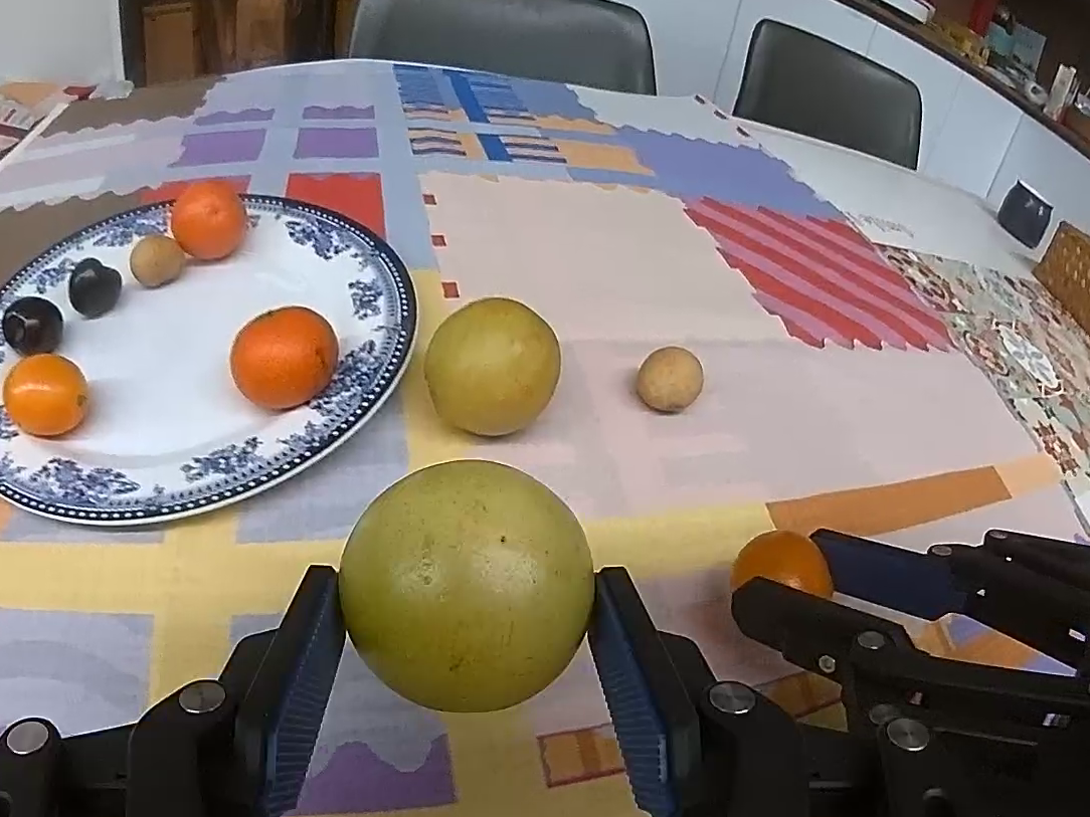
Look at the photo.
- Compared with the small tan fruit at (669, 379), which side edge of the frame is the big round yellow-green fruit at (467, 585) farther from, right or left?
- right
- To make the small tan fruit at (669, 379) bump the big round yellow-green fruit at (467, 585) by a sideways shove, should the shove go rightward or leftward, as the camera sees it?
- leftward
